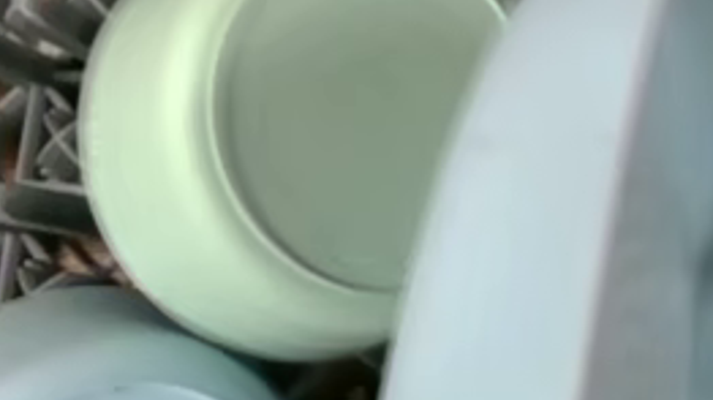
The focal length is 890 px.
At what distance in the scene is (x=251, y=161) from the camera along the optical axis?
188 millimetres

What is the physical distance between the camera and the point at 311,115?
0.634 feet

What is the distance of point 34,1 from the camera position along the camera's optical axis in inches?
12.16

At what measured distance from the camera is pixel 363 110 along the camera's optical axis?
197mm

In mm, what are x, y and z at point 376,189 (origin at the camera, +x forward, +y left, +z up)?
(198, -5, 3)

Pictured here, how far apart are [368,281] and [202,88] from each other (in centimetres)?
5.5

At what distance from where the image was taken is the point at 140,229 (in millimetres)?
205

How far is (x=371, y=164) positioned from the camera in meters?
0.198

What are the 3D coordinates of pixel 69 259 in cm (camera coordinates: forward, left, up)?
(31.5, 9.7, -2.0)

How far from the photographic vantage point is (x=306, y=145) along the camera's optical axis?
0.192m

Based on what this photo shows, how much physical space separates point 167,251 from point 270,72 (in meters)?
0.047

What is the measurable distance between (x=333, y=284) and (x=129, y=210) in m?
0.050

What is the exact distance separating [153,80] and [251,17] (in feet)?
0.084

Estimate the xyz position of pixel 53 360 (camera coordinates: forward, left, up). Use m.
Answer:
(0.207, 0.067, -0.035)

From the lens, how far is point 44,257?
318mm

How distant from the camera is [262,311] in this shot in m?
0.199
